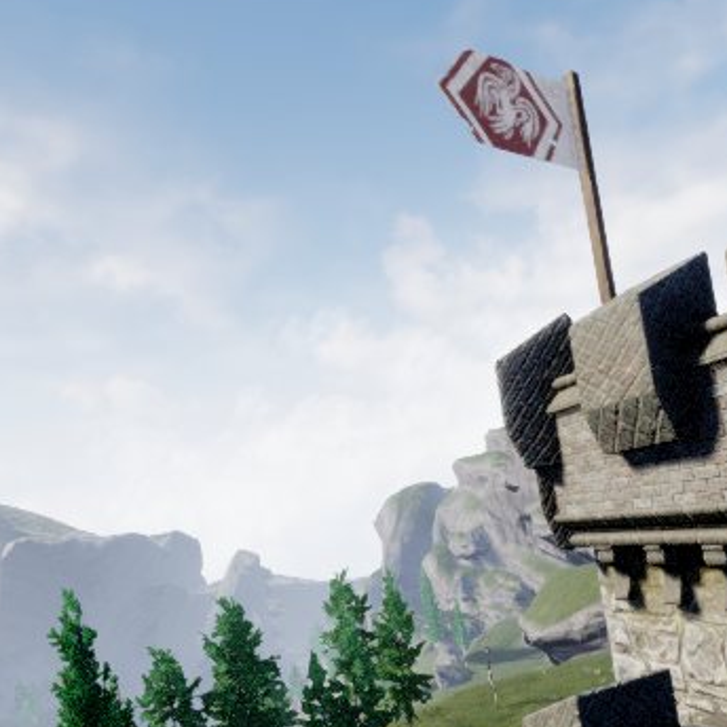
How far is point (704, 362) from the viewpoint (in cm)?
768

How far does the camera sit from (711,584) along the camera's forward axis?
26.9ft

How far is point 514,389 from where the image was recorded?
10.8 m

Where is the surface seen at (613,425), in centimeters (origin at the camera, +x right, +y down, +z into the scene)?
(326, 85, 862)

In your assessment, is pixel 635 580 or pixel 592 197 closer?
pixel 635 580

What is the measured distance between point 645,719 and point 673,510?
256 cm

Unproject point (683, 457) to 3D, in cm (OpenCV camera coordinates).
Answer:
(394, 119, 806)

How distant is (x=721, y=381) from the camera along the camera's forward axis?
7.57 meters

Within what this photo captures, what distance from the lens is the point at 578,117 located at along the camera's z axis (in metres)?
11.3

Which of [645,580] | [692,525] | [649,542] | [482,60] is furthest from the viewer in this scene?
[482,60]

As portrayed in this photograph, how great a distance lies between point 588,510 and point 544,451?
117 centimetres

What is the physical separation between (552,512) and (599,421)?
89.4 inches

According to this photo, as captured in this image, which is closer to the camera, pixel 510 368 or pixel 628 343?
pixel 628 343

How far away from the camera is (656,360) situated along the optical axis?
26.0 feet

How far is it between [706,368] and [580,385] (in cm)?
169

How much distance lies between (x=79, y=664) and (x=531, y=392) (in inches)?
348

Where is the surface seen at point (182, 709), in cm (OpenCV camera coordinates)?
(-1036, 1995, 3650)

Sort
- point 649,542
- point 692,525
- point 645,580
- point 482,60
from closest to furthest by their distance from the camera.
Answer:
1. point 692,525
2. point 649,542
3. point 645,580
4. point 482,60

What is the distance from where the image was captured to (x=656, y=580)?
9.09m

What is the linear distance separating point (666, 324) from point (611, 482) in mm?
2413

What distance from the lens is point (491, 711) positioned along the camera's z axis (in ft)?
170

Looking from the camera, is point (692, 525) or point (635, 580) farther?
point (635, 580)

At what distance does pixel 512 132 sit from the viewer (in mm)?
10388
